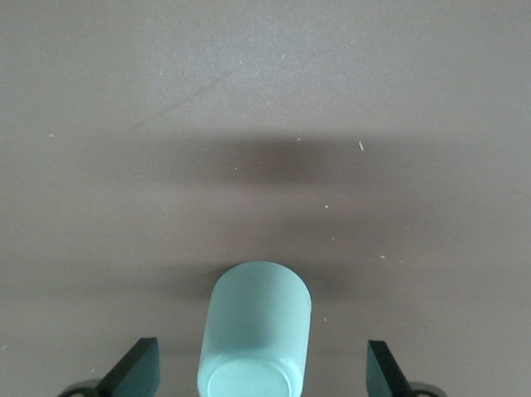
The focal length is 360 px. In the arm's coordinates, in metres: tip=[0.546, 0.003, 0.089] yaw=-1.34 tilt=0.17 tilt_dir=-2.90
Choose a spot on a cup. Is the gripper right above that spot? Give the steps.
Cup: at (256, 351)
Where the gripper would land: (271, 293)
Offset right in the image ≈ -0.006 m
Offset up in the image ≈ -0.009 m
Image right, in the arm's axes = (cos(yaw), sin(yaw)) = (cos(-1.34), sin(-1.34)) = (0.229, -0.973)
Image up, in the arm's axes = (-sin(yaw), cos(yaw)) = (0.973, 0.229)
Move = offset right × image right + offset up × image up = -0.006 × (0.229, -0.973) + (-0.009) × (0.973, 0.229) = (-0.010, 0.004) m
Target = tip + move = (0.546, 0.003) + (-0.010, 0.004) = (0.536, 0.007) m
Distance to move = √((-0.010)² + 0.004²) = 0.011 m
Lined up (within 0.02 m)? 0.011 < 0.02, so yes
